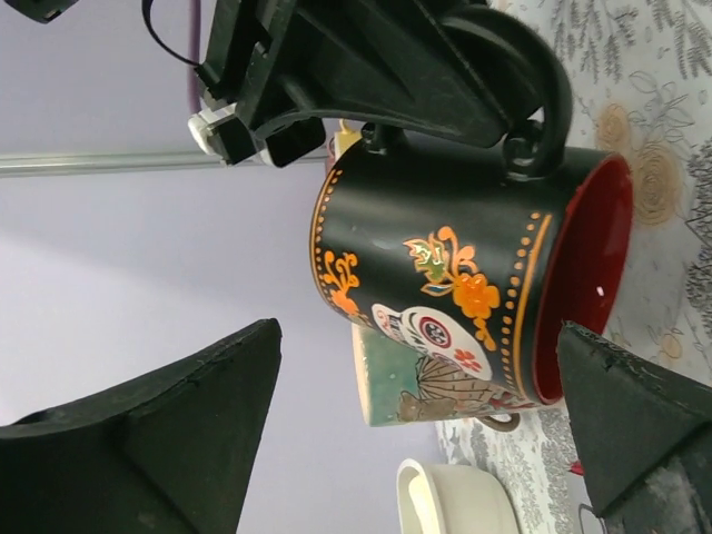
(1) How far are the gripper fingertips from the handle at (533, 145), in cm? Return JSON.
Solution: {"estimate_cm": 7.3}
(2) Exercise: find the lateral displacement from the fingertips to the mug at (415, 386). Report lengths in cm. Return JSON. Positive means right.
Solution: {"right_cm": -0.2}
(3) how far do the fingers have to go forward to get to the mug at (415, 386)
Report lengths in cm. Return JSON.
Solution: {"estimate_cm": 4.4}
